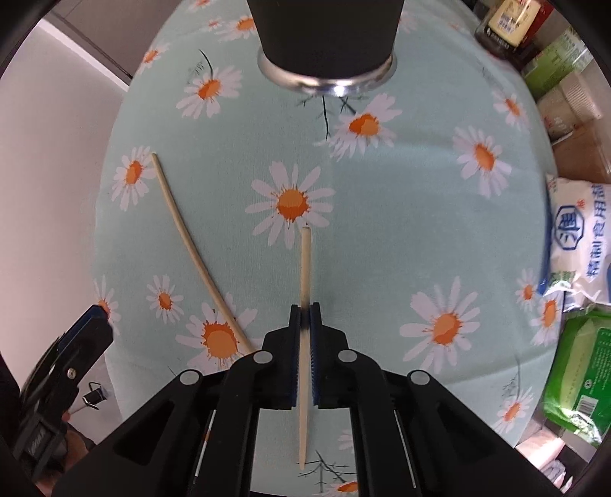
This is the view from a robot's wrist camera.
how far pixel 426,184 from pixel 271,147
Measure in centimeters.
10.7 cm.
how far pixel 356,124 from pixel 419,425
Measure in centimeters.
16.6 cm.
how far pixel 297,166 from pixel 252,194
Measure in centimeters.
3.4 cm.
Need depth of pixel 297,166 from the camera. Measure in centimeters.
14.4 cm.
Less than 6 cm from the camera: is that where pixel 426,184 is? (yes/no)
No.
Is the gap between the camera and pixel 271,147 smaller than 32 cm? (yes/no)
Yes.
